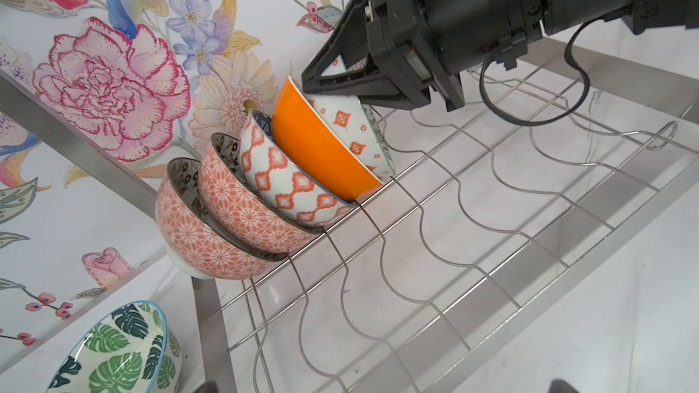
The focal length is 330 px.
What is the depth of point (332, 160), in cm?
24.0
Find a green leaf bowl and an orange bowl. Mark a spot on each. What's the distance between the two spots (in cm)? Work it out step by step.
Green leaf bowl: at (112, 387), depth ≈ 31.1 cm
Orange bowl: at (302, 134), depth ≈ 23.5 cm
Offset across the image ≈ 28.6 cm
Depth offset = 31.1 − 23.5 = 7.6 cm
Distance = √(offset across the image² + depth offset²) = √(28.6² + 7.6²) = 29.6 cm
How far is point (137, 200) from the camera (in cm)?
30.7
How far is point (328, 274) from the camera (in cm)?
30.8
